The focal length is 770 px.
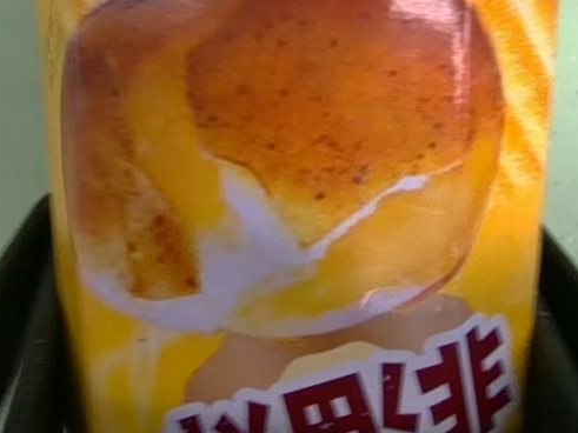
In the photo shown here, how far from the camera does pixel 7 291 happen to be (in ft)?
0.320

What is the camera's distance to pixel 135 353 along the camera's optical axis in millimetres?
85

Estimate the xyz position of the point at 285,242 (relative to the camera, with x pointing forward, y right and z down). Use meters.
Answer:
(0.083, -0.001, 0.003)

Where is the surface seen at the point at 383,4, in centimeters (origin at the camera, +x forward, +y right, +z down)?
(7.9, 0.9, -2.1)

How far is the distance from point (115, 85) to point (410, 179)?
0.107 ft

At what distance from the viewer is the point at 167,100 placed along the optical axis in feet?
0.260

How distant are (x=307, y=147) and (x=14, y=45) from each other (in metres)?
0.081

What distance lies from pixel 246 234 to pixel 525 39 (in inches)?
1.42

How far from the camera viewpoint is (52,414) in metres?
0.088

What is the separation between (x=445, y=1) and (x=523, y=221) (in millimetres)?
26

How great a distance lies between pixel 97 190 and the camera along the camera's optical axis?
0.268ft

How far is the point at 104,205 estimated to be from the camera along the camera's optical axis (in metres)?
0.082

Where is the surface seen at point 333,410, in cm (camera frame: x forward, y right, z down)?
(8.6, 0.5, 2.2)

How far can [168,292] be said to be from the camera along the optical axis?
0.083 metres

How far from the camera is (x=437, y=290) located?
0.086 metres

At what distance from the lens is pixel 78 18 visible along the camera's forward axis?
7.8 centimetres
